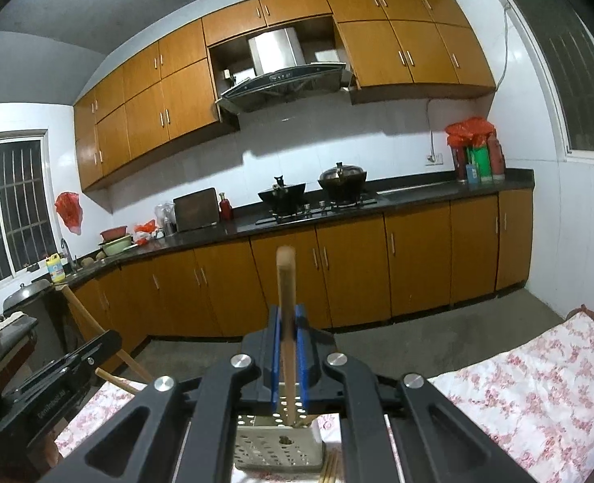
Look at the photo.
Which is nearer to us in this shot, pixel <318, 440> or pixel <249, 231>? Answer: pixel <318, 440>
how far away is pixel <372, 45> from the camera in this shot Answer: around 118 centimetres
Distance, pixel <415, 189> to pixel <249, 231>? Answer: around 113 centimetres
Relative to the camera, is pixel <415, 189> nearer than pixel <458, 190>? Answer: no
how far is it pixel <140, 298> to pixel <288, 58> Answer: around 202 centimetres
